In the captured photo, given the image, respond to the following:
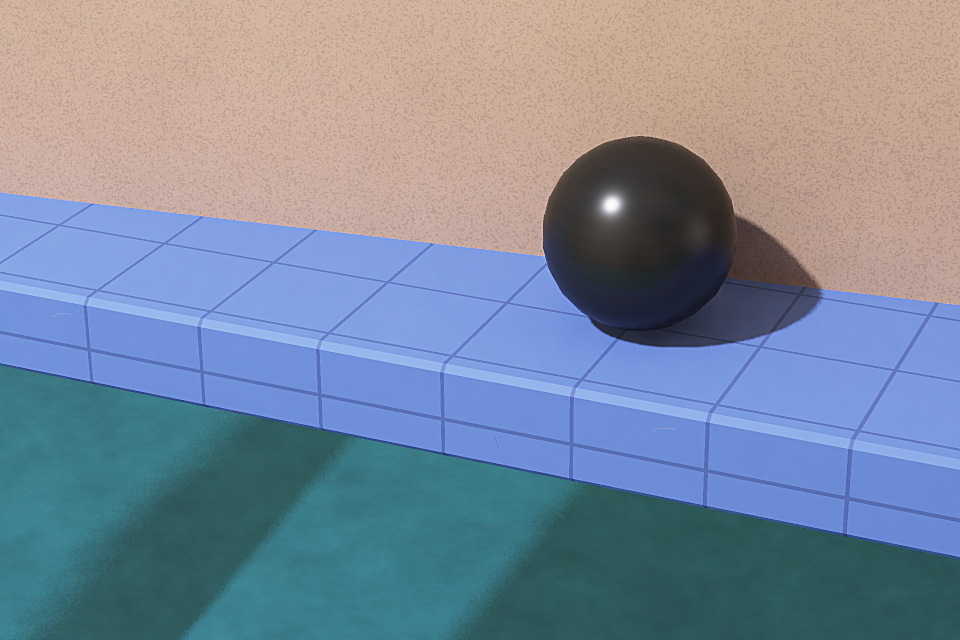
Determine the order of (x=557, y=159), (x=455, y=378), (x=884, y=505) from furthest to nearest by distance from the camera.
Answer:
(x=557, y=159)
(x=455, y=378)
(x=884, y=505)

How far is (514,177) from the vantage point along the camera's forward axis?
718mm

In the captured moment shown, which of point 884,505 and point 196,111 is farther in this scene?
point 196,111

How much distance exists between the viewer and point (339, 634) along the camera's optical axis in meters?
1.870

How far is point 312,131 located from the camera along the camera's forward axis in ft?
2.407

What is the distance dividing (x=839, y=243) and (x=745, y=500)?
4.03 inches

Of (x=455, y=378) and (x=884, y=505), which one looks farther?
(x=455, y=378)

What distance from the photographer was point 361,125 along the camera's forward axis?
727mm

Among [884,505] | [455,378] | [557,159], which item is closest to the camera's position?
[884,505]

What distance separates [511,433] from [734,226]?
8.8cm

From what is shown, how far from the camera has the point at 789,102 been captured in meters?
0.681

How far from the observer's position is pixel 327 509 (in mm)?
2057

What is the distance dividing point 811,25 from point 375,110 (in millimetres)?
142

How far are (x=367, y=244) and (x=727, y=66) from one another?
133 mm

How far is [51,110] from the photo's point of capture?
29.94 inches

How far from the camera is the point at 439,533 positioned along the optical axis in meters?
2.017

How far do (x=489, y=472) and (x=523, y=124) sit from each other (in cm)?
142.1

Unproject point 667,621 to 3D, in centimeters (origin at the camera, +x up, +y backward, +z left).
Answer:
(-24.8, -188.4, -15.4)

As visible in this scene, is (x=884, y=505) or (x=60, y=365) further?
(x=60, y=365)

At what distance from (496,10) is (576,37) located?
0.026 m

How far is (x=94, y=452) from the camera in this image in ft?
7.083

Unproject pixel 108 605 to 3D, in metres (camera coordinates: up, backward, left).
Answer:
(-0.238, -1.914, 0.310)

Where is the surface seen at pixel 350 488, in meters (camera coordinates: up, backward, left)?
(-0.154, -2.092, 0.118)
